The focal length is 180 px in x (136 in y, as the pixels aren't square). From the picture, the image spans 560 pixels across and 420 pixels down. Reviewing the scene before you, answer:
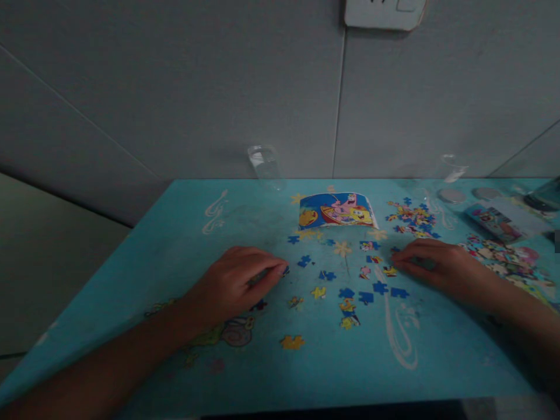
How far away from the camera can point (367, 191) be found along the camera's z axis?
1.238 ft

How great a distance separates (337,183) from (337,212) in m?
0.134

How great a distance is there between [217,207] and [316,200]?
7.86 inches

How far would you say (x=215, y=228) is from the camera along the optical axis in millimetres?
373

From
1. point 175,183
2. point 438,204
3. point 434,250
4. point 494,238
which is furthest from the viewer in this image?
point 175,183

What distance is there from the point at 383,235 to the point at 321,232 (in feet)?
0.377

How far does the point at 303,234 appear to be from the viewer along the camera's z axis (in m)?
0.328

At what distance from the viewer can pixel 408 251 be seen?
222 mm

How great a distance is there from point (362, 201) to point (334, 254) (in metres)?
0.154

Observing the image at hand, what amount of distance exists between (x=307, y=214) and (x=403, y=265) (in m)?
0.195

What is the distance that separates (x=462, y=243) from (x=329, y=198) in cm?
26.8

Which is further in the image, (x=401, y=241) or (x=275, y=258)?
(x=401, y=241)

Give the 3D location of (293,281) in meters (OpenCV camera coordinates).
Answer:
(0.021, 0.142, 0.275)

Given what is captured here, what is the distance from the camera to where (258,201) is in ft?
1.329

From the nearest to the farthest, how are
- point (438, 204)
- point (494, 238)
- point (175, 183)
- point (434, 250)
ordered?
1. point (434, 250)
2. point (494, 238)
3. point (438, 204)
4. point (175, 183)

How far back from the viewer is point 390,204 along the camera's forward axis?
340 millimetres

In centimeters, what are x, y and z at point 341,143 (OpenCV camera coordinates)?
(13.0, -19.0, 37.2)

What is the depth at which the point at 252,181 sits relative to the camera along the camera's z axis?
46.5 cm

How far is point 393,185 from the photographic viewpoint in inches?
14.99

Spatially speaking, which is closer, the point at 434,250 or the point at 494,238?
the point at 434,250

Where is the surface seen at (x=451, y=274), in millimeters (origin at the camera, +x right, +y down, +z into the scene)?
(200, 102, 171)

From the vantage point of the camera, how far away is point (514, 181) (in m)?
0.330

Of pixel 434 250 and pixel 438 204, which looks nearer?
pixel 434 250
